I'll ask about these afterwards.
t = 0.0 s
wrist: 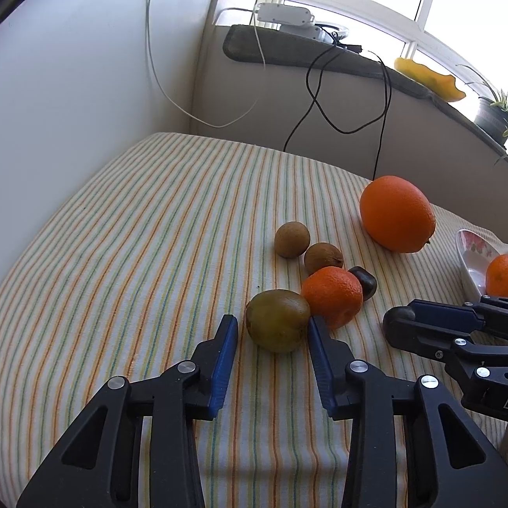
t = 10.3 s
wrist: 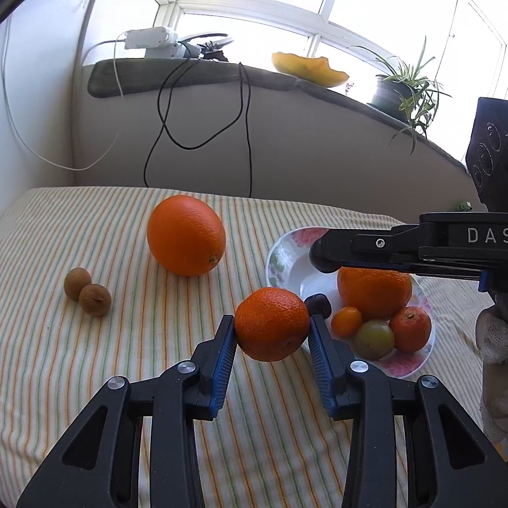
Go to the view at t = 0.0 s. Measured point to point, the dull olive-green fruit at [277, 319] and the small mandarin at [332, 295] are 34 mm apart.
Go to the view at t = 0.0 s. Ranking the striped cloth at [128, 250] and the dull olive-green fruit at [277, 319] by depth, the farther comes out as the striped cloth.
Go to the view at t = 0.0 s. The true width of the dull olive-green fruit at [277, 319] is 30 mm.
